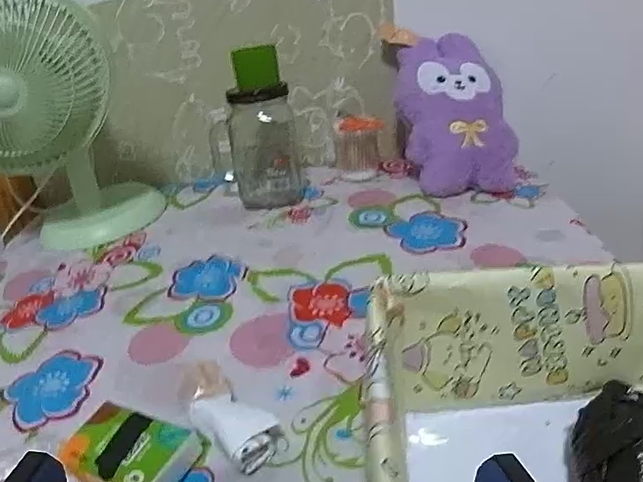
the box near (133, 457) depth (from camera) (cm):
28.0
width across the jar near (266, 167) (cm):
7.3
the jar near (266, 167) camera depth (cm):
58.1
